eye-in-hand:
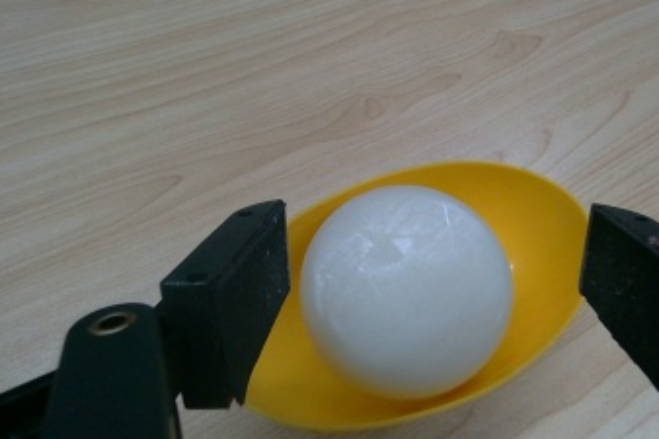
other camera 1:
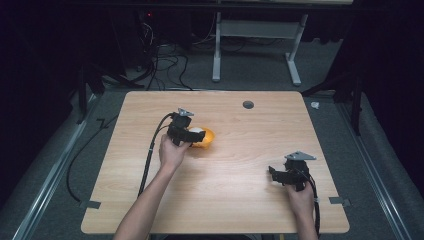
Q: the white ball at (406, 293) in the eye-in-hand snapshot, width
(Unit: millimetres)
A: 61 mm
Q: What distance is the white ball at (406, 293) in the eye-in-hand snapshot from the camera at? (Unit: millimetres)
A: 119 mm
